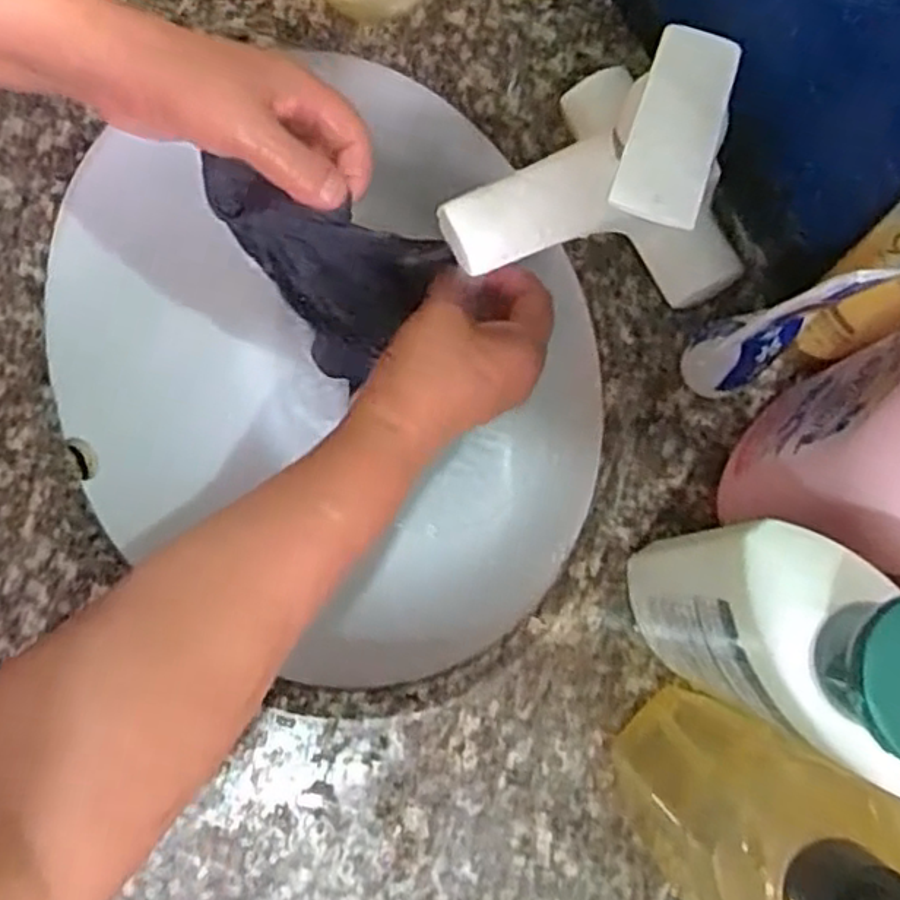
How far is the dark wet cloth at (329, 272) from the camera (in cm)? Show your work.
Edges: (202, 159), (409, 319)
Real size ~ 14.6 cm
Size in the image = sqrt((409 - 202)**2 + (319 - 159)**2) = 262 px
Focal length ~ 860 px
Distance from the camera = focal length * real size / size in the image = 860 * 14.6 / 262 = 47.9 cm
